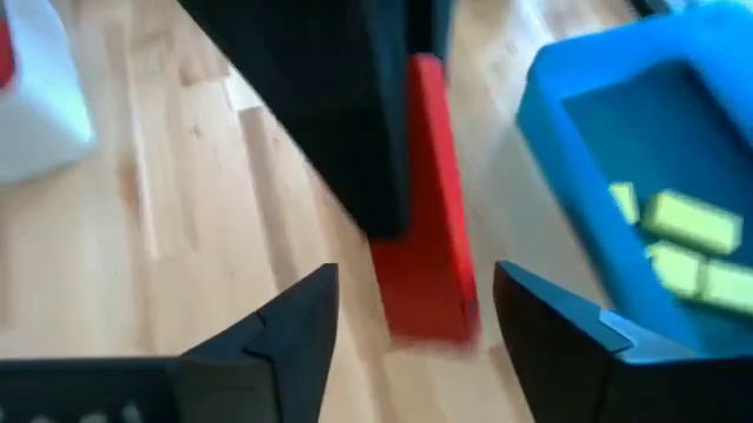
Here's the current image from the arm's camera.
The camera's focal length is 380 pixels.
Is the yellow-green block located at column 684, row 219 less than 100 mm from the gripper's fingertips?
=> no
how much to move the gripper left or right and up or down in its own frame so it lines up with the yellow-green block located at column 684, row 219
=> You'd move 218 mm right and 51 mm down.
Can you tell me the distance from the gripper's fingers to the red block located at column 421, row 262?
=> Around 12 mm, I'd say.
